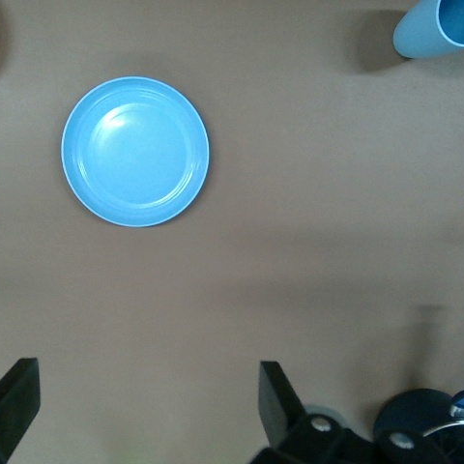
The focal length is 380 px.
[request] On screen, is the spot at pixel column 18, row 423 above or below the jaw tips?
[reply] below
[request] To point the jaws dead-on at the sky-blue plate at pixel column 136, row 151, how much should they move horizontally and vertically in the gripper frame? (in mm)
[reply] 42 mm left, 132 mm up
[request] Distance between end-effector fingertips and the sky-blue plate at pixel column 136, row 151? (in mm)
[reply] 400 mm
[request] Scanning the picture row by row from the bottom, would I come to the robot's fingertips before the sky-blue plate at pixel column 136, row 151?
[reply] yes
